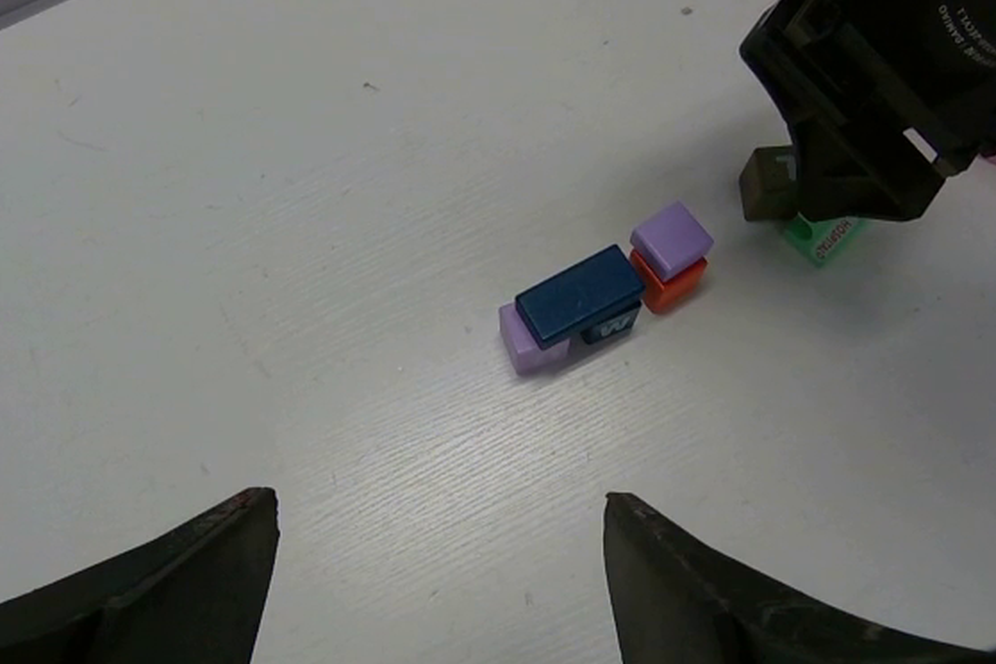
Should the camera pan right to bring the green block at (818, 241) to the centre of the shot?

yes

If a robot sorting these two by position mixed up its rule and ordered them left-to-right instead of right-to-left, which comes first, the green block at (818, 241) or the blue brick at (588, 295)?

the blue brick

